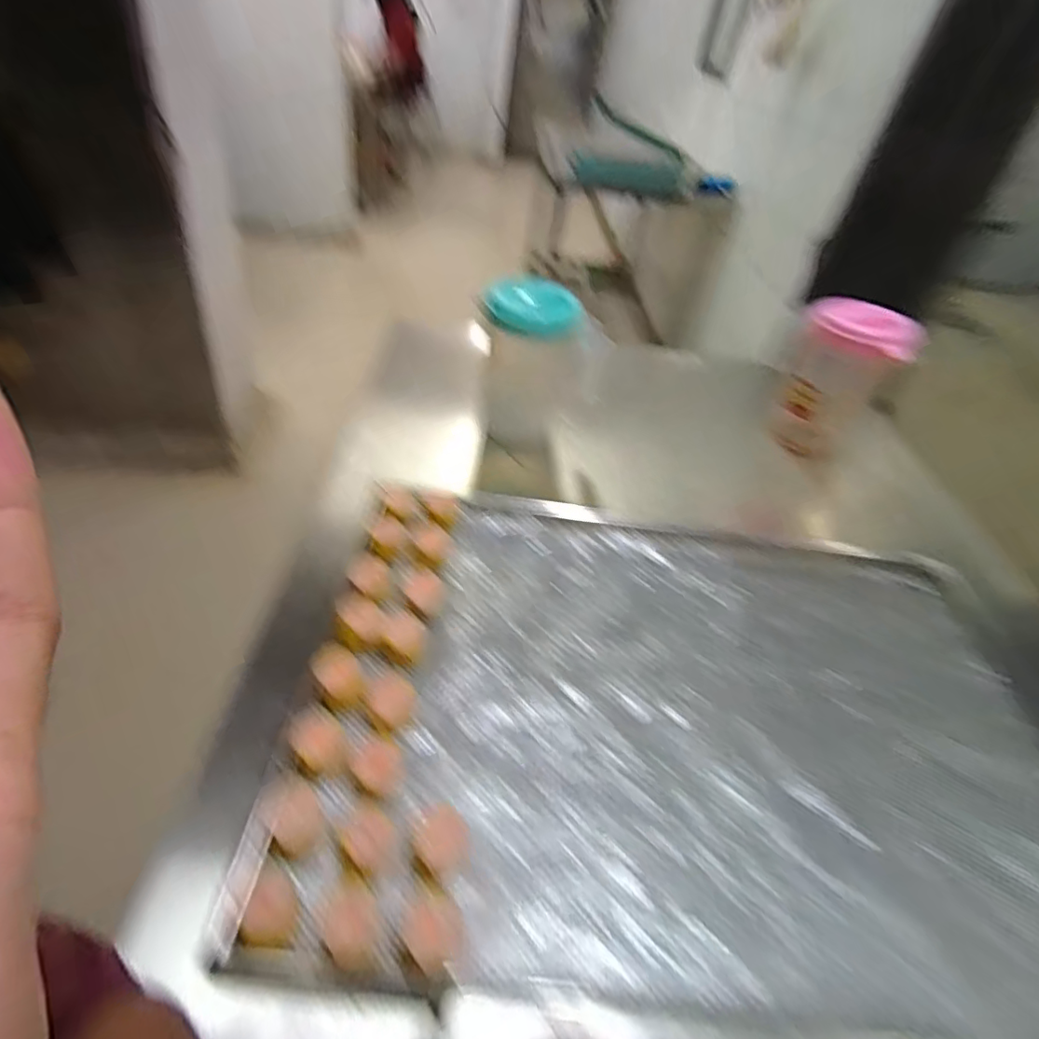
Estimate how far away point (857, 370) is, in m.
0.72
